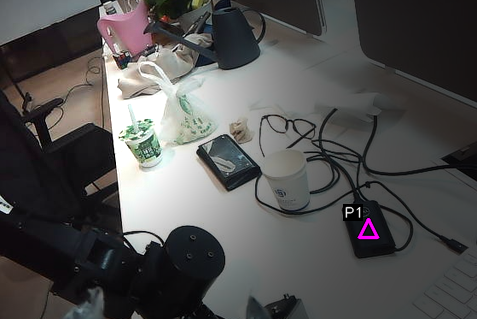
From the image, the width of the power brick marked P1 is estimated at 2 inches.
